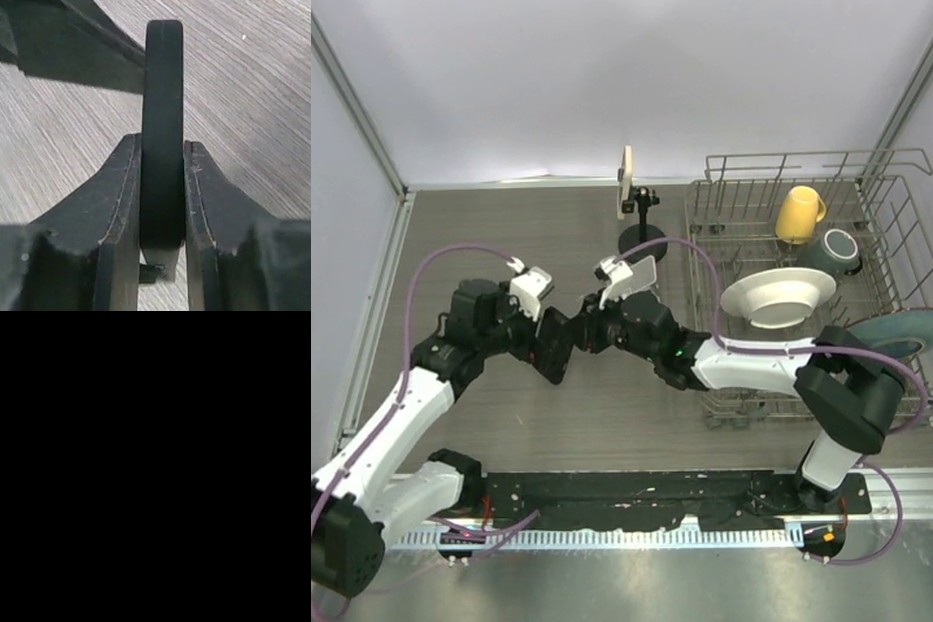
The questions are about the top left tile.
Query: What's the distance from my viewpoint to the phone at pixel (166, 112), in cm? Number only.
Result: 13.0
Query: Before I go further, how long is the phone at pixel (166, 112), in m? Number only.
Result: 0.080
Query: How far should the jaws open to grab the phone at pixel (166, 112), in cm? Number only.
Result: 1.1
